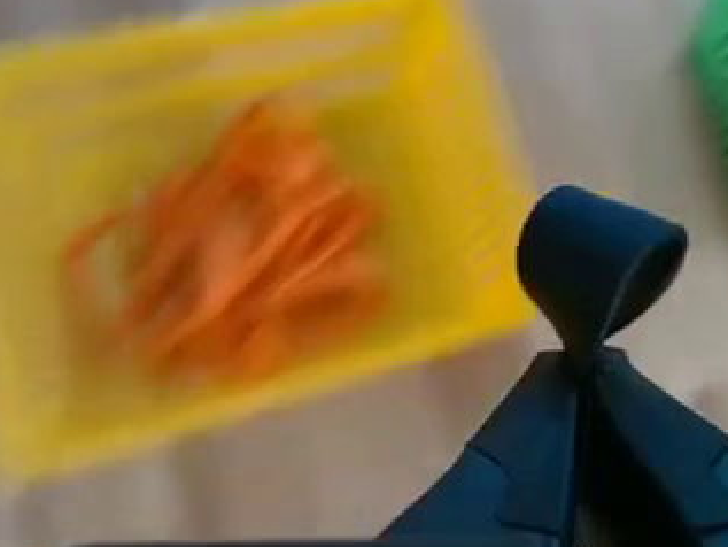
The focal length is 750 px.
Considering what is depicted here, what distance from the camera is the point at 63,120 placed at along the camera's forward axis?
0.253 metres

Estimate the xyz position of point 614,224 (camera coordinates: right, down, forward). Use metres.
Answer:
(0.033, -0.006, 0.093)

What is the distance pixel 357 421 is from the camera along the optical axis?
0.262 m

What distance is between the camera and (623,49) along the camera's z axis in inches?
11.67

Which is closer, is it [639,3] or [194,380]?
[194,380]

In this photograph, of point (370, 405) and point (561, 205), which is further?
point (370, 405)

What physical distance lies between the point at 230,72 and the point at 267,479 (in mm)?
133

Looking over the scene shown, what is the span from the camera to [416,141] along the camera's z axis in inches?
10.95

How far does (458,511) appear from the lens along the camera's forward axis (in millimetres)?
61

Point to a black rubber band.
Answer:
(600, 258)

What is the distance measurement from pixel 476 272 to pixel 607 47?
4.61 inches

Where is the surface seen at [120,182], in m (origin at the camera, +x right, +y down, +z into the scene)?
(-0.080, -0.031, 0.271)

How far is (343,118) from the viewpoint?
27.9 centimetres

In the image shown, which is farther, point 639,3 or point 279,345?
point 639,3

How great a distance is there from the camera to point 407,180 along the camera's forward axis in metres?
0.276

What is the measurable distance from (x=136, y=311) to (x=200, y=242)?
0.030 meters

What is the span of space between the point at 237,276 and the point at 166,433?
0.052 m

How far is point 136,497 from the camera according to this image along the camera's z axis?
25.5cm
